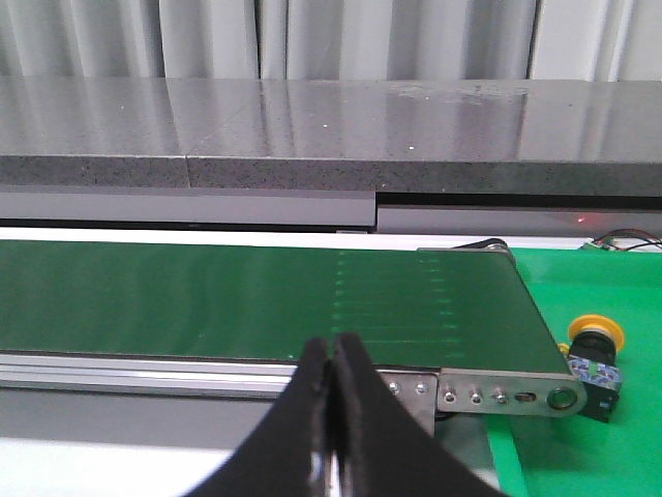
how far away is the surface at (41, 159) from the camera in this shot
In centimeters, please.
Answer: Estimated at 59.5 cm.
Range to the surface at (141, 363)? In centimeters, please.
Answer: Roughly 30.4 cm.
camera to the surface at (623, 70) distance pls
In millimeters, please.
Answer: That's 1100 mm.
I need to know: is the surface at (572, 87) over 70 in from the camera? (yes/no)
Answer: No
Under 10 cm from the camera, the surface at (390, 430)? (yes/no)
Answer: Yes
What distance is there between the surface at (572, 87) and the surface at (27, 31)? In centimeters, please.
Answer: roughly 118.4 cm
